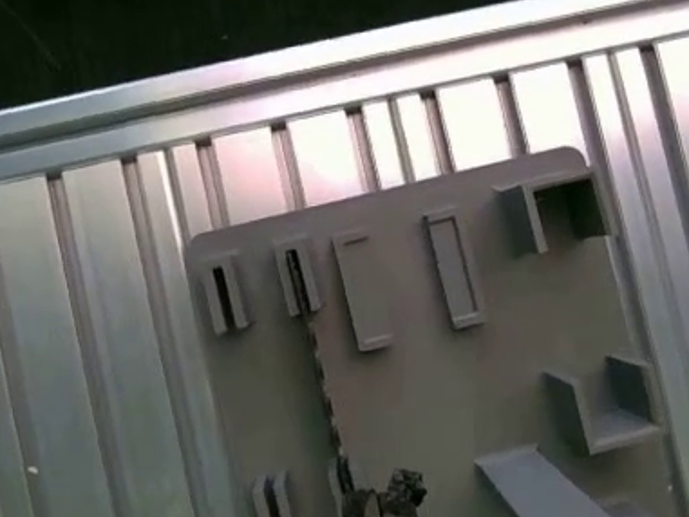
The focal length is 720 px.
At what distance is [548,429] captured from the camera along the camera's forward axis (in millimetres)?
366

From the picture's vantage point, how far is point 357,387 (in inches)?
14.26

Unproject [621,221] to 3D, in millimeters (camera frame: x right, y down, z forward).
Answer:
(143, -20, 374)

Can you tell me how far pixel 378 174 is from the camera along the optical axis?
369 mm

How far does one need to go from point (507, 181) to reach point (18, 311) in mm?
257

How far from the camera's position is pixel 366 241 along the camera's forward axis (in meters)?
0.354

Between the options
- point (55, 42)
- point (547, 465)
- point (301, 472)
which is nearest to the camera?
point (547, 465)

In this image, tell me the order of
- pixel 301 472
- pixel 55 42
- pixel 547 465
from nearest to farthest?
pixel 547 465 → pixel 301 472 → pixel 55 42

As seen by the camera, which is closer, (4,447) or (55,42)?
(4,447)

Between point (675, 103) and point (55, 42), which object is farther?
point (55, 42)

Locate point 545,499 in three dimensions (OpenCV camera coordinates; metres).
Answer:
(0.080, 0.096, 0.293)

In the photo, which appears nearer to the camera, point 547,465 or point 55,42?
point 547,465

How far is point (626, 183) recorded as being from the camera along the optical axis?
0.374 m

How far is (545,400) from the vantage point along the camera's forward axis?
366 millimetres

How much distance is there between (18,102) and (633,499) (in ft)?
3.531

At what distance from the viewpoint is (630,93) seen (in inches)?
14.73

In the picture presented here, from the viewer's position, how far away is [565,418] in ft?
1.148

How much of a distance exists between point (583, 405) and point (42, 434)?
0.862ft

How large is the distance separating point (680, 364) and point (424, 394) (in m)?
0.135

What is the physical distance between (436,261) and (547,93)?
0.354 ft

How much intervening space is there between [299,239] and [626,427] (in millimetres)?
176

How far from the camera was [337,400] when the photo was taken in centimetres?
36.2

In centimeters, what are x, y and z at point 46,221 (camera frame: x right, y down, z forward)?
(-15.3, -1.9, 36.3)
